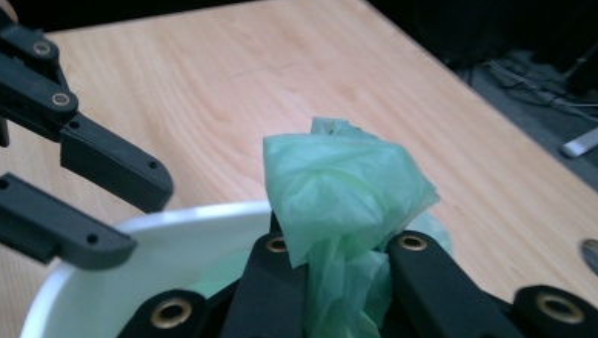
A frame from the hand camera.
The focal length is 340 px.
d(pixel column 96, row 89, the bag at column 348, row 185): 38.0 cm.
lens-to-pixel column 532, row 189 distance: 38.2 cm.
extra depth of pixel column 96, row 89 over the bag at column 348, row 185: 28.4 cm.
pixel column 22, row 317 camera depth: 23.0 cm.
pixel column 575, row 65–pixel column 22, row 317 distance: 231.9 cm.
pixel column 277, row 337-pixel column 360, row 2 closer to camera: Pixel column 277, row 337.
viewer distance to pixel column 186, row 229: 11.1 cm.
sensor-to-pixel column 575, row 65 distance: 173.9 cm.
